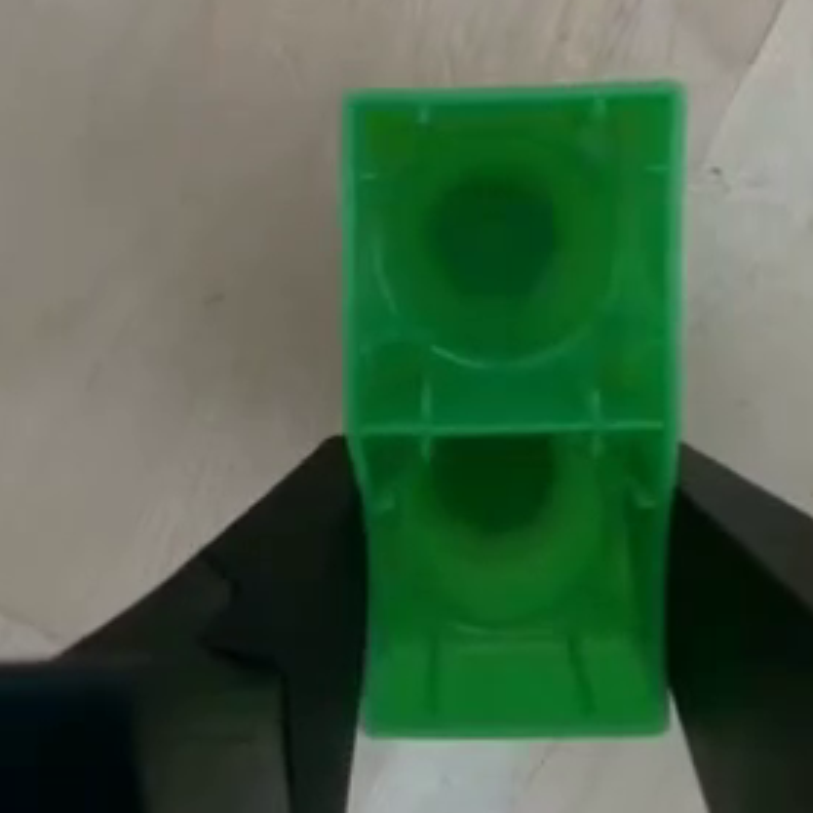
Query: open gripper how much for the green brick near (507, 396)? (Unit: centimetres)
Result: About 3.2 centimetres.
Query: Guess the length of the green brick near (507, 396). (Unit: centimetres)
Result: Around 6.3 centimetres, longest side.
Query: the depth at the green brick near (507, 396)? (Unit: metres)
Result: The green brick near (507, 396) sits about 0.092 metres away.
